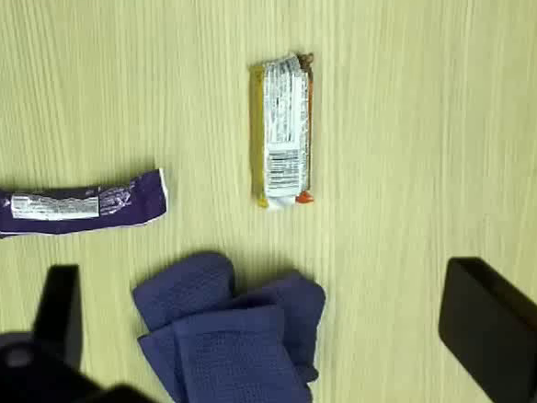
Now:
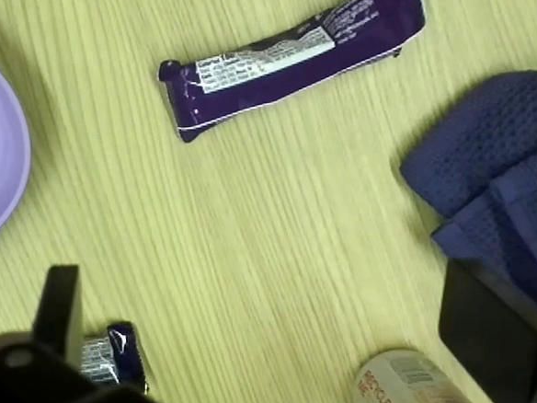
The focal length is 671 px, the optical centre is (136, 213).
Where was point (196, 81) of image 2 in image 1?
[10, 207]
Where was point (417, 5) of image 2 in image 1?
[162, 201]
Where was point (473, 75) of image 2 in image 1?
[193, 246]
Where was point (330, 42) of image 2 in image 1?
[96, 213]
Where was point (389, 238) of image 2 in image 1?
[118, 330]
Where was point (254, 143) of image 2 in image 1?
[45, 249]
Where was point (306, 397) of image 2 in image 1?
out of view
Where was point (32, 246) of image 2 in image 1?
out of view
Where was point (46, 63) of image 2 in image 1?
out of view
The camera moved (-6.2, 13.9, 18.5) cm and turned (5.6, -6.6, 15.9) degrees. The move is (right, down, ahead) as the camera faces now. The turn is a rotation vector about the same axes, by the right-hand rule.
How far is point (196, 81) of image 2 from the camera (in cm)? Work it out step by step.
Same point in image 1: (10, 207)
Lens distortion: small
Without the rotation = (10, 207) rotated by (-5.6, 6.6, -15.9) degrees = (99, 296)
Shift in y = 296 - 81 = 215 px
Pixels from centre = 296 - 213 = 83 px
Depth = (focal length * move down - pixels from centre * move ahead) / shift = (671 * 13.9 - 83 * 18.5) / 215 = (9326.9 - 1535.5) / 215 = 7791.4 / 215 = 36.2 cm
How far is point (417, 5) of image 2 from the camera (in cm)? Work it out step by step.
Same point in image 1: (162, 201)
Lens distortion: small
Without the rotation = (162, 201) rotated by (-5.6, 6.6, -15.9) degrees = (244, 249)
Shift in y = 249 - 5 = 244 px
Pixels from centre = 249 - 213 = 36 px
Depth = (focal length * move down - pixels from centre * move ahead) / shift = (671 * 13.9 - 36 * 18.5) / 244 = (9326.9 - 666) / 244 = 8660.9 / 244 = 35.5 cm
